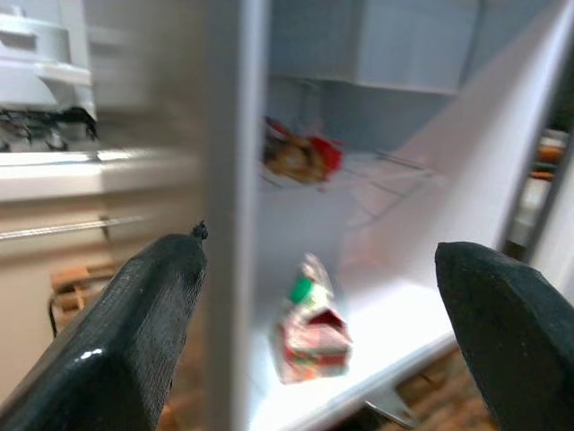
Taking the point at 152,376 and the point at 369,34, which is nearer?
the point at 152,376

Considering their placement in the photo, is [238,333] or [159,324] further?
[238,333]

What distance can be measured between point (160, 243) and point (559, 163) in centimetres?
43.7

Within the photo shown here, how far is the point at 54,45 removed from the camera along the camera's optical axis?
0.734 m

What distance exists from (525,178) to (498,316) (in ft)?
1.338

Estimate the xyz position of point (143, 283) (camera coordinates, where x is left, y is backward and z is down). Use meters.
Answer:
(0.028, -0.069, 0.012)

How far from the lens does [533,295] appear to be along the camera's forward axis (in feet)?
0.220

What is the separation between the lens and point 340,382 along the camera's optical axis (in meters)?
0.370

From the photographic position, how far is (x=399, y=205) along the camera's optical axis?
55.5 cm

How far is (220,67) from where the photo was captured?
0.170 metres

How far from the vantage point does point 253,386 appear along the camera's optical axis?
355 mm

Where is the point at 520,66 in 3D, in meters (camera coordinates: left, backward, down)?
(-0.248, -0.390, -0.163)

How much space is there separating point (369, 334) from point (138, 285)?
16.26 inches

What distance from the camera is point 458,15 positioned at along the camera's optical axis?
390 mm

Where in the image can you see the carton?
(313,328)

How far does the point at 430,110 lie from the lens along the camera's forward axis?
18.96 inches

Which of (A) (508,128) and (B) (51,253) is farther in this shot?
(B) (51,253)

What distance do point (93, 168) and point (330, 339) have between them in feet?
1.442
